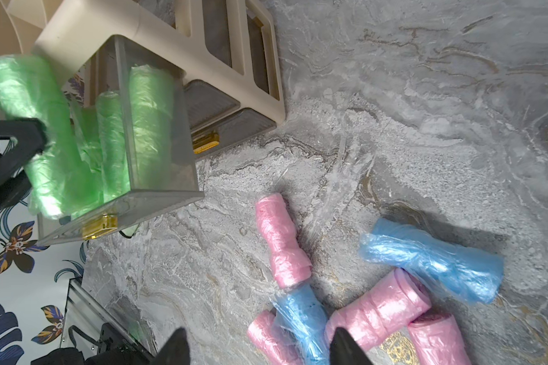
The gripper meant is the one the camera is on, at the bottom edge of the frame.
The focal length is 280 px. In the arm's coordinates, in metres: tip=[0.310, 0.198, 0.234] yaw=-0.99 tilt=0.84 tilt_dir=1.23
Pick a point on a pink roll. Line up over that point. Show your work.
Pink roll: pixel (395, 301)
Where the gripper would land: (382, 280)
Gap right in the image ≈ 0.010 m
Gap up in the image ≈ -0.015 m
Image right, in the arm's axes = (cos(yaw), sin(yaw)) = (cos(-0.99), sin(-0.99)) = (0.549, -0.836)
Image up, in the arm's axes = (-sin(yaw), cos(yaw)) = (0.836, 0.549)
Move = gap right · image right + gap up · image up = 0.010 · (0.549, -0.836) + (-0.015) · (0.836, 0.549) = (-0.007, -0.017) m
Target = tip + move = (0.310, 0.198) + (-0.007, -0.017) = (0.303, 0.181) m
Distance to move = √((-0.007)² + (-0.017)²) = 0.018 m
Lined up to begin with (within 0.02 m)? 0.018 < 0.02, so yes
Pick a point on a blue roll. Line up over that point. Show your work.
Blue roll: pixel (463, 270)
Where the gripper would land: (382, 280)
Gap right in the image ≈ 0.062 m
Gap up in the image ≈ 0.013 m
Image right, in the arm's axes = (cos(yaw), sin(yaw)) = (cos(-0.99), sin(-0.99)) = (0.549, -0.836)
Image up, in the arm's axes = (-sin(yaw), cos(yaw)) = (0.836, 0.549)
Move = gap right · image right + gap up · image up = 0.062 · (0.549, -0.836) + 0.013 · (0.836, 0.549) = (0.045, -0.045) m
Target = tip + move = (0.310, 0.198) + (0.045, -0.045) = (0.355, 0.153) m
Distance to move = √(0.045² + (-0.045)²) = 0.064 m
Lined up to begin with (within 0.02 m)? 0.064 ≥ 0.02, so no
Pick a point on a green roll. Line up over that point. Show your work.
Green roll: pixel (26, 89)
Where the gripper would land: (382, 280)
Gap right in the image ≈ -0.195 m
Gap up in the image ≈ 0.134 m
Image right, in the arm's axes = (cos(yaw), sin(yaw)) = (cos(-0.99), sin(-0.99)) = (0.549, -0.836)
Image up, in the arm's axes = (-sin(yaw), cos(yaw)) = (0.836, 0.549)
Move = gap right · image right + gap up · image up = -0.195 · (0.549, -0.836) + 0.134 · (0.836, 0.549) = (0.005, 0.237) m
Target = tip + move = (0.310, 0.198) + (0.005, 0.237) = (0.315, 0.435) m
Distance to move = √(0.005² + 0.237²) = 0.237 m
Lined up to begin with (within 0.02 m)? 0.237 ≥ 0.02, so no
